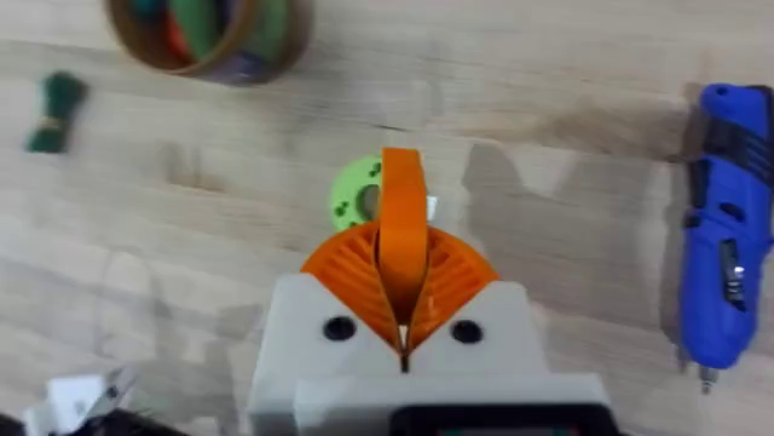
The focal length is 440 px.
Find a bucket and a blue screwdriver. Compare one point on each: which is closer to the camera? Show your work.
Bucket: at (259, 47), depth ~ 38.2 cm
Blue screwdriver: at (732, 171), depth ~ 31.0 cm
Comparison: 31.0 < 38.2
Closer: blue screwdriver
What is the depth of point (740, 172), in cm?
30.8
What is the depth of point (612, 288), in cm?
37.1
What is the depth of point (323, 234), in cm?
44.3
